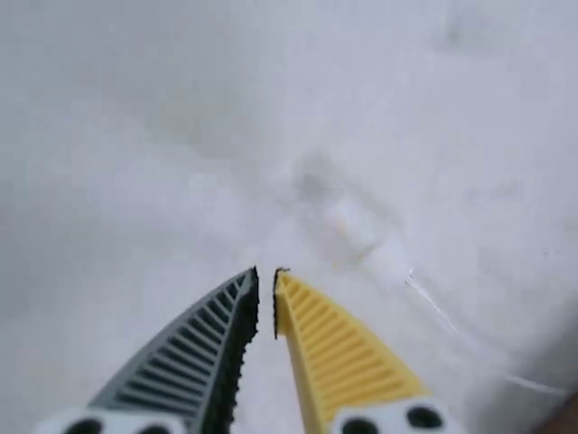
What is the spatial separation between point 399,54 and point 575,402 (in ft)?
0.56

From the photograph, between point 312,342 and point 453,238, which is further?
point 453,238

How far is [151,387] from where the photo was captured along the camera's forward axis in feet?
0.27

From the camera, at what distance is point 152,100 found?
0.492ft

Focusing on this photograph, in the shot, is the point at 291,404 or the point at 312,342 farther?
the point at 291,404

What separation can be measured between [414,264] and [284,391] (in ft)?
0.26

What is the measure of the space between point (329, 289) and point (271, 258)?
27 millimetres

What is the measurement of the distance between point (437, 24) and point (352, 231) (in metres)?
0.08

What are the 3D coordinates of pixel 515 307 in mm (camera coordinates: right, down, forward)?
(92, 37, 168)

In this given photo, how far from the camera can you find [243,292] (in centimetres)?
11.7

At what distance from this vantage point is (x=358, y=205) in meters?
0.16

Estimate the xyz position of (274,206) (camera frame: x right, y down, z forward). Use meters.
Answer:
(-0.006, -0.005, 0.158)

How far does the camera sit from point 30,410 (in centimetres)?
18.8

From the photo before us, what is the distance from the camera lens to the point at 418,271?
162mm

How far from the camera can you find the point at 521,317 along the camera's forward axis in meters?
0.17

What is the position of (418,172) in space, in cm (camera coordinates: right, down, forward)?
(4.8, -1.7, 15.4)

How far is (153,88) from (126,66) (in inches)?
0.43

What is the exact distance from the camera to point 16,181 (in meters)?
0.16

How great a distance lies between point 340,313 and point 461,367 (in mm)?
94

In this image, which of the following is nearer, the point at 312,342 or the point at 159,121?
the point at 312,342

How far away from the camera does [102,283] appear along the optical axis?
167 mm
